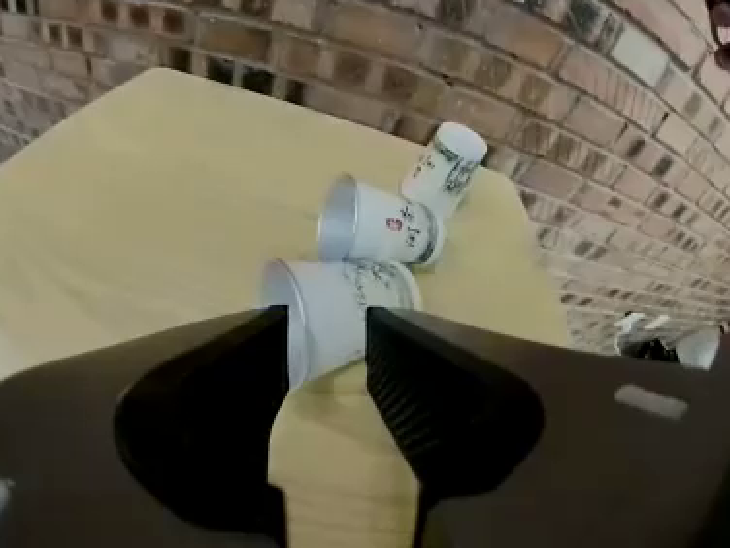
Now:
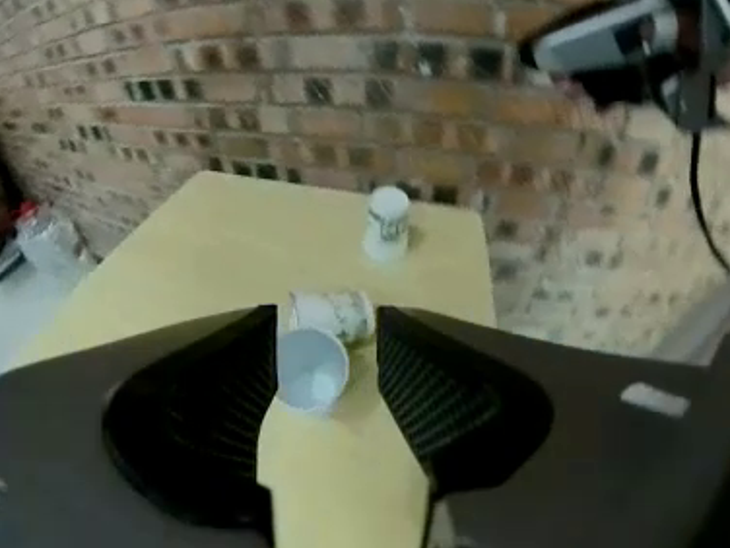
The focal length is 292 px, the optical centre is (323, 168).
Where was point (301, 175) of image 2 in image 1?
[307, 94]
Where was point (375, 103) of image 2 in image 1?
[445, 18]
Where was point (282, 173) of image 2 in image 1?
[279, 87]
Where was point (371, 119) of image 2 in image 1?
[433, 37]
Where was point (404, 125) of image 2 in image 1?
[471, 55]
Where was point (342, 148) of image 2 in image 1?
[380, 66]
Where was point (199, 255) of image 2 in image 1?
[156, 181]
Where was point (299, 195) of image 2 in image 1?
[306, 120]
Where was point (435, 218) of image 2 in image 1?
hidden
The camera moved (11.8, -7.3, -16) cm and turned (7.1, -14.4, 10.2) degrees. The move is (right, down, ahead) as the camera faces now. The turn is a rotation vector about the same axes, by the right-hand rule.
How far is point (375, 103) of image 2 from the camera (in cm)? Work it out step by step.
Match in image 1: (445, 18)
Lens distortion: too large to triangulate
Depth by eye ≈ 46.6 cm
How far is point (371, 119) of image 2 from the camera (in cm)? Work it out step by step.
Match in image 1: (433, 37)
Lens distortion: too large to triangulate
Depth by eye ≈ 48.2 cm
